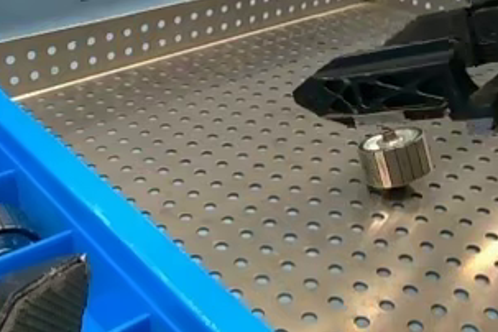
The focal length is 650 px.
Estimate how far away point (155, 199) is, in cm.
33.3
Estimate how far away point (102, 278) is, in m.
0.23
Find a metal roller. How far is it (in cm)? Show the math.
Position in the image: (393, 156)
Endpoints: (361, 166), (427, 151)
Apparent size = √((427 - 361)² + (166 - 151)²) = 68 px
Physical size ≈ 3.5 cm
Depth = focal length × physical size / apparent size = 650 × 3.5 / 68 = 33.5 cm
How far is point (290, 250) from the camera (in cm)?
30.0
